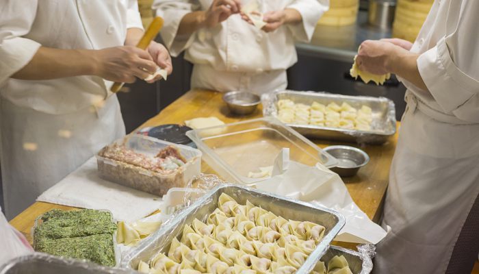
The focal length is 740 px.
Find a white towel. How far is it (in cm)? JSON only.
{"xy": [101, 195], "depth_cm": 172.7}
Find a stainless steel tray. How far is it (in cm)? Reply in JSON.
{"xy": [339, 134], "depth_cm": 205.2}
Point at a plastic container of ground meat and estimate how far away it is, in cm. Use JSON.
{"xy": [149, 175], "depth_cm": 171.2}
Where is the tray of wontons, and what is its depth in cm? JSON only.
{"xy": [334, 115], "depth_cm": 216.1}
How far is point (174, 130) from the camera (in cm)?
200.4
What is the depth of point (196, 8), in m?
2.409
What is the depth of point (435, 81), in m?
1.635
